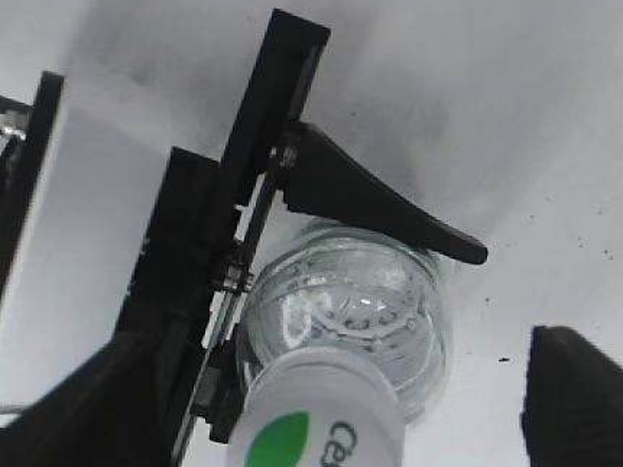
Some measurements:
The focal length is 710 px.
**Question:** Which is farther from the spot the photo was taken from, pixel 620,409 or pixel 271,88?
**Answer:** pixel 271,88

**Question:** Which is farther from the spot the photo was taken from, pixel 22,313 or pixel 536,314?
**Answer:** pixel 536,314

**Question:** Which is farther from the spot the photo was taken from, pixel 548,409 or pixel 234,258?
**Answer:** pixel 234,258

**Question:** Checking: how far is pixel 568,382 from my camera right now, in metres?
**Answer:** 0.099

**Question:** Distance, pixel 620,409 to pixel 548,409, in metres?
**Answer:** 0.020

**Question:** Pixel 22,313 from pixel 271,88, distance, in metres?
**Answer:** 0.102

